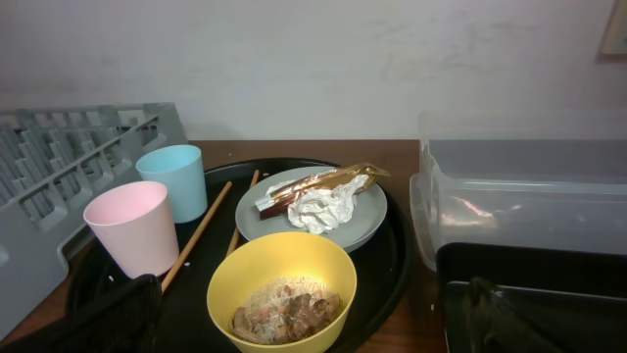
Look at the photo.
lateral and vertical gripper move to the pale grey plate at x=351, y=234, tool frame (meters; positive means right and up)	(0.045, -0.145)
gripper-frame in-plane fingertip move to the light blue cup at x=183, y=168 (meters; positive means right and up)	(-0.153, -0.078)
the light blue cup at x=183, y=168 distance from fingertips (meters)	0.324
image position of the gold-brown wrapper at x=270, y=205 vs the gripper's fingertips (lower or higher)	higher
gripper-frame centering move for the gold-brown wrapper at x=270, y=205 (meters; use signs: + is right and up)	(-0.051, -0.127)
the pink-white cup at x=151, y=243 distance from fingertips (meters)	0.272
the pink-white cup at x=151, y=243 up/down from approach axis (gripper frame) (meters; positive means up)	-0.121
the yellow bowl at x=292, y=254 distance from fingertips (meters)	0.217
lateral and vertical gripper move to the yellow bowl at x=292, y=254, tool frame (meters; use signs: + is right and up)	(-0.019, -0.125)
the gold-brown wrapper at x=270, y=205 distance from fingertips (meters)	0.305
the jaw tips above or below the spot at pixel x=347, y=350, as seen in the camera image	above
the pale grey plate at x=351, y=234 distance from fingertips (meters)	0.281
